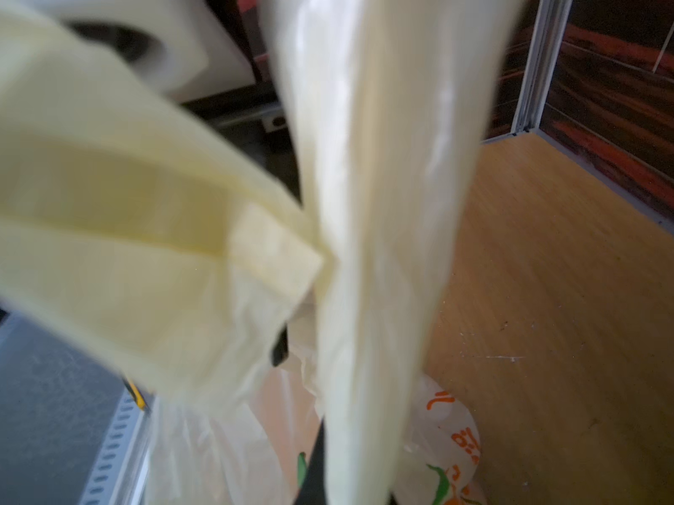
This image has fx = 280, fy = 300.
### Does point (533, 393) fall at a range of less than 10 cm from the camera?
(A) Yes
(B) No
B

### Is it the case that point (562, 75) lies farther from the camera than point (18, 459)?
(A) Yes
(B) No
A

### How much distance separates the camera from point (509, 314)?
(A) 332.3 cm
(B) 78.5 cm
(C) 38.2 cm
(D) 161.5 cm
C

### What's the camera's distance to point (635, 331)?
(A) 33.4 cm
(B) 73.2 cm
A

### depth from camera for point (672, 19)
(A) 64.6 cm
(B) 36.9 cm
B

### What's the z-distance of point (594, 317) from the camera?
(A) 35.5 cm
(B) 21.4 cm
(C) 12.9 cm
A

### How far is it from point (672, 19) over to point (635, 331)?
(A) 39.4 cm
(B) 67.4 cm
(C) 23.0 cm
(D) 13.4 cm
A

